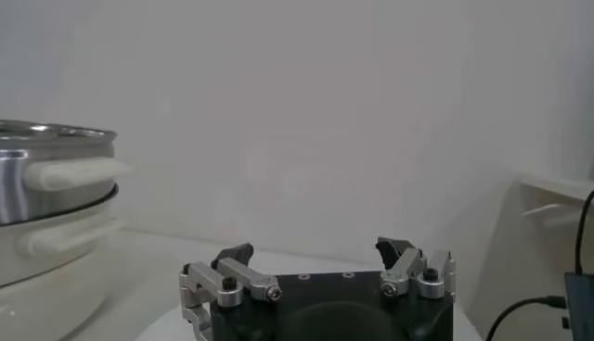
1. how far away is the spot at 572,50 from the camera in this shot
50.6 cm
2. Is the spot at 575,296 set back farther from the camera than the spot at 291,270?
no
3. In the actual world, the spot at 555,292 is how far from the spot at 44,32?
106.7 cm
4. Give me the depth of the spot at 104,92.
61.7 cm
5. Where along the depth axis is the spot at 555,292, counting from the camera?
50.6 cm
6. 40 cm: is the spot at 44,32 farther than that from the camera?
yes
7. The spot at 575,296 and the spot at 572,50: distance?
40.0 cm
